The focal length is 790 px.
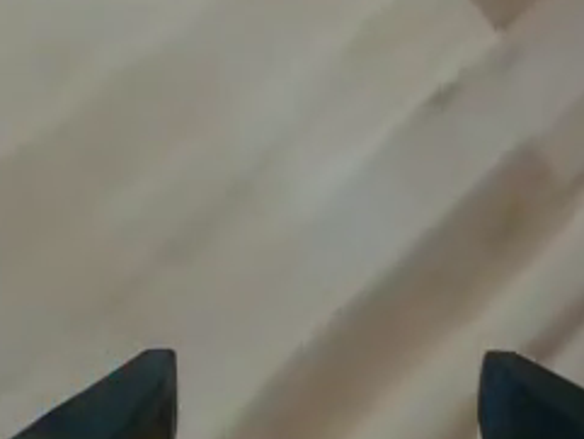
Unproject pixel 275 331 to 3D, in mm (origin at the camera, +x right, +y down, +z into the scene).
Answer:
(-7, 47, 325)

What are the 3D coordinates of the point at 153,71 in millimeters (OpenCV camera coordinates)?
(-55, -59, 315)

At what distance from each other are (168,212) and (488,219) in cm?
14.6

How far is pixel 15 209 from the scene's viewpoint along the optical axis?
29.5 cm

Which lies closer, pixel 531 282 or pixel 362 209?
pixel 362 209

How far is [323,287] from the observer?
0.333m

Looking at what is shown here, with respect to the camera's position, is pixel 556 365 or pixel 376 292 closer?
pixel 376 292

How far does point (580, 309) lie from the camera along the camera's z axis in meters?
0.373

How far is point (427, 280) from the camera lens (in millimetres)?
349

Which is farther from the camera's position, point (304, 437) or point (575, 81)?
point (575, 81)

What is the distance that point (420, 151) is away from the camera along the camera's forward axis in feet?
1.151

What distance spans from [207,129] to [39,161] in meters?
0.067

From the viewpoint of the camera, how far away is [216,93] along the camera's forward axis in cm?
32.2

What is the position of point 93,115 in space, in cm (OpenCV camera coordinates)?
(-7.8, -4.0, 30.6)

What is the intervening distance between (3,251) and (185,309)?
0.240 feet

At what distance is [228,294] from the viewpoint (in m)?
0.319

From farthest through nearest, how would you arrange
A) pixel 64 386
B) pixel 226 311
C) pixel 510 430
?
pixel 226 311 > pixel 64 386 > pixel 510 430

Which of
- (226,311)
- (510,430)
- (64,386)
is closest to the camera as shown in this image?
(510,430)

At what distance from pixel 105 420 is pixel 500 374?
5.0 cm

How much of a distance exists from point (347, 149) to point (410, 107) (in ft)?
0.118

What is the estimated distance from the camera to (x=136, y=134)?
0.311 m

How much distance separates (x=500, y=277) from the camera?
361 millimetres

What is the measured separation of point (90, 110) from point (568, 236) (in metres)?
0.225
